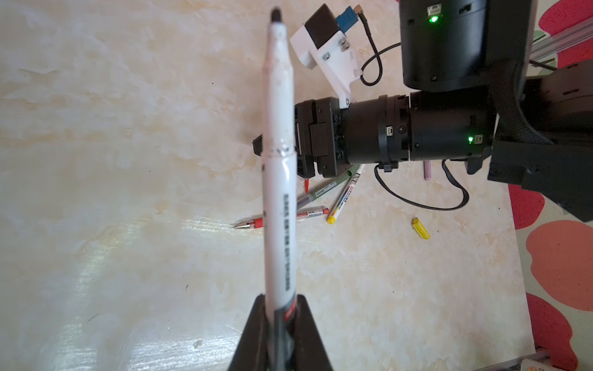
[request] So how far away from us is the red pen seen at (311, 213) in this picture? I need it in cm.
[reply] 32 centimetres or so.
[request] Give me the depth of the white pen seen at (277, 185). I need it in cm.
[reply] About 7 centimetres from the camera.
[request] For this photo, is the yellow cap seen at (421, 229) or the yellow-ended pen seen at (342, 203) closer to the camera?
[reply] Going with the yellow-ended pen.
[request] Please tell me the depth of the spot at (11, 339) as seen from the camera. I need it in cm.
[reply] The camera is 17 centimetres from the spot at (11, 339).
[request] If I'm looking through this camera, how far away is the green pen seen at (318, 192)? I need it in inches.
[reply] It's roughly 13 inches from the lens.
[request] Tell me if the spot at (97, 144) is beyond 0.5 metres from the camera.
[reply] No.
